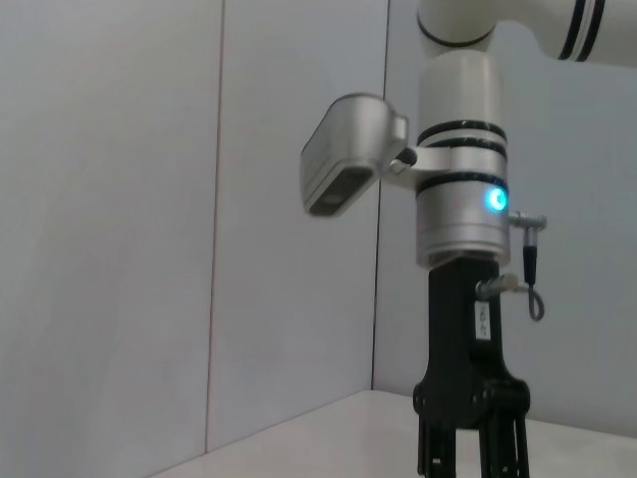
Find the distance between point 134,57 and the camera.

56.2 cm

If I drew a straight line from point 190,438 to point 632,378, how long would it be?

57.2 cm

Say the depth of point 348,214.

91.2 cm

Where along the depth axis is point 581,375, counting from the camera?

84.9 cm

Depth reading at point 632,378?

82.3 cm

